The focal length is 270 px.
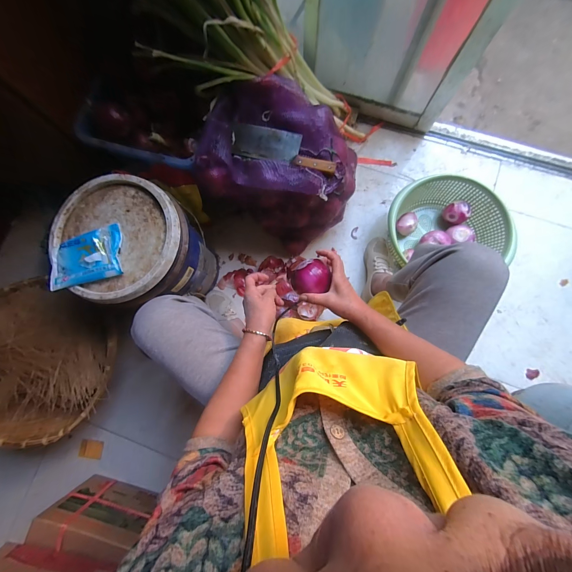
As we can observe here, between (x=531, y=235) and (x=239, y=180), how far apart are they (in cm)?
97.5

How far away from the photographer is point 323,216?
2.583 feet

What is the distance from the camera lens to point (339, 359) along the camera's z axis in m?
0.354

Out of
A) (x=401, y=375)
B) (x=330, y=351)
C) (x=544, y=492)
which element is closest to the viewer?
(x=544, y=492)

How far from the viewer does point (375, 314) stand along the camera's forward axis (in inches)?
18.68

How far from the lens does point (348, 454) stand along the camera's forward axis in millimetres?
257

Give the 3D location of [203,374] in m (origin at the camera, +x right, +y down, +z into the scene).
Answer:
(-0.151, 0.162, 0.488)

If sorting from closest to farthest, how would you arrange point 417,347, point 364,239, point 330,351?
point 330,351, point 417,347, point 364,239

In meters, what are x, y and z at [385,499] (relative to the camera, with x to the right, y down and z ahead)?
(0.029, 0.062, 0.078)

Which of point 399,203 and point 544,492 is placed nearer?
point 544,492

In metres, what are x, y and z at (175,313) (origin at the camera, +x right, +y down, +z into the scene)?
(-0.218, 0.053, 0.525)

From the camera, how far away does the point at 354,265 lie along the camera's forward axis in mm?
955

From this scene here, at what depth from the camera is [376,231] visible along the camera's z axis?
3.185ft

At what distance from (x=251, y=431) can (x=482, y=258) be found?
45.6 centimetres

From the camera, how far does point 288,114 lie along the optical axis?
26.74 inches

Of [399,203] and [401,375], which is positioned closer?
[401,375]

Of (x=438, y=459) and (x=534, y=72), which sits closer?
(x=438, y=459)

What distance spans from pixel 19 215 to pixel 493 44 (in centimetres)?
219.2

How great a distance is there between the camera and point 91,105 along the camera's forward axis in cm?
69.9

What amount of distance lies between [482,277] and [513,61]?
4.608 ft

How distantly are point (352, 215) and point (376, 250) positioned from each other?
0.543 feet

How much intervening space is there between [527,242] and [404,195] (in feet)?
1.539

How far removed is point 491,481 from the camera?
180mm
